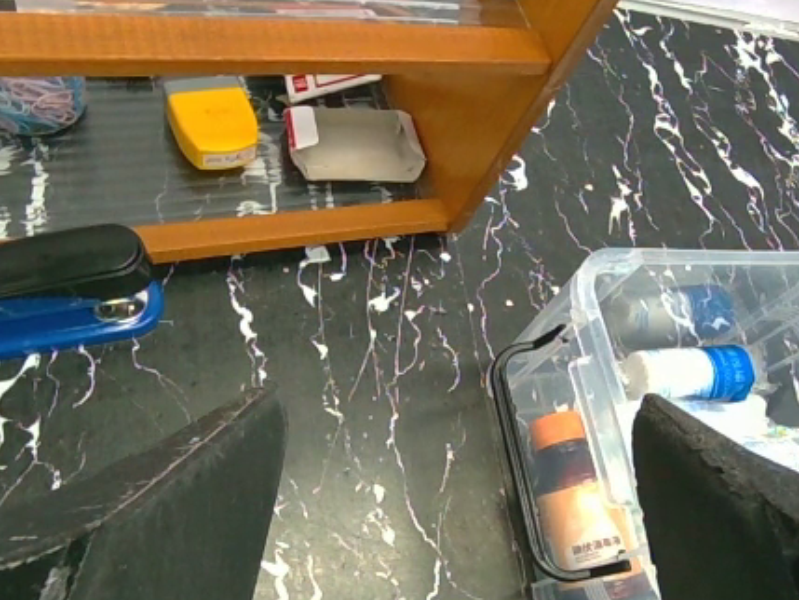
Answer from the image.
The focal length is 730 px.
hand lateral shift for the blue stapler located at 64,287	171 mm to the left
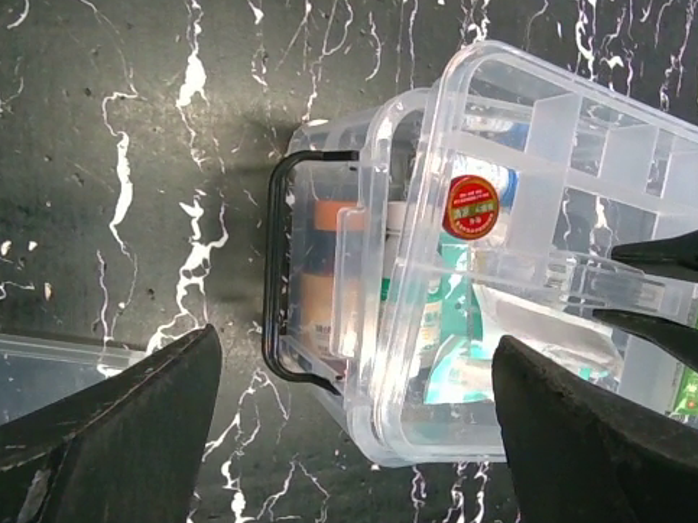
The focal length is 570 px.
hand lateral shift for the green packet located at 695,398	166 mm to the right
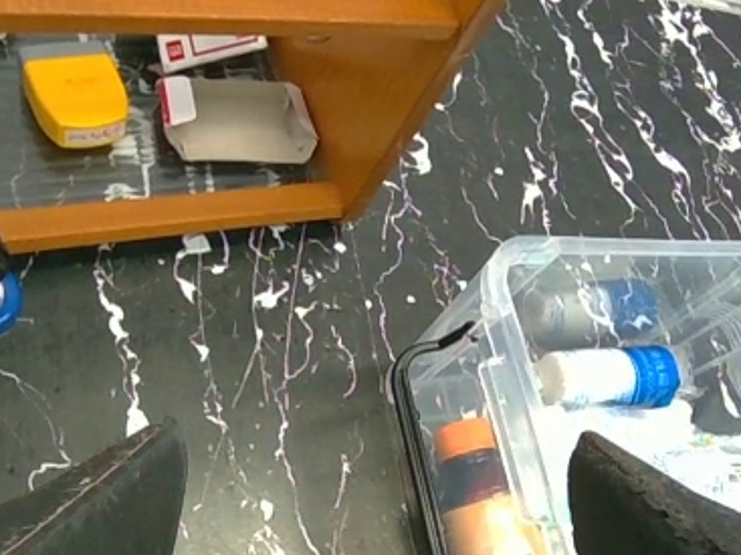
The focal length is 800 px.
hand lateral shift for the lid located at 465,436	41 mm to the right
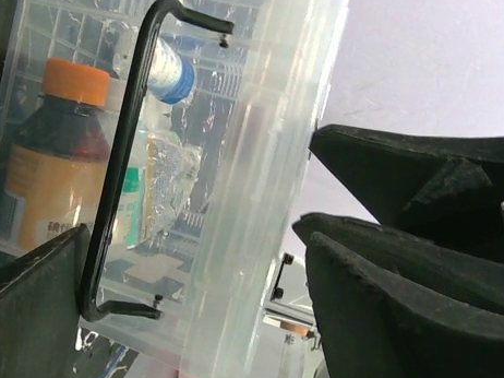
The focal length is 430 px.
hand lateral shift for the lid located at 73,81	53 mm to the left
